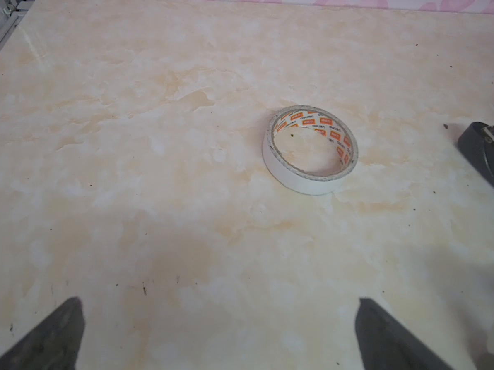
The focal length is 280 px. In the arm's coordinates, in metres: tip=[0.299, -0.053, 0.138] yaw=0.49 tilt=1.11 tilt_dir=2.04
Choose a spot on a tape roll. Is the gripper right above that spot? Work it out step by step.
Tape roll: at (306, 117)
Where the gripper would land: (205, 349)
Gap right in the image ≈ 0.107 m
Gap up in the image ≈ 0.201 m
Image right, in the arm's axes = (cos(yaw), sin(yaw)) = (cos(0.49), sin(0.49)) = (0.882, 0.471)
Image up, in the arm's axes = (-sin(yaw), cos(yaw)) = (-0.471, 0.882)
Move = gap right · image right + gap up · image up = 0.107 · (0.882, 0.471) + 0.201 · (-0.471, 0.882) = (0.000, 0.228) m
New position = tip + move = (0.299, -0.053) + (0.000, 0.228) = (0.299, 0.175) m
Distance to move = √(0.000² + 0.228²) = 0.228 m
Lined up (within 0.02 m)? 0.228 ≥ 0.02, so no
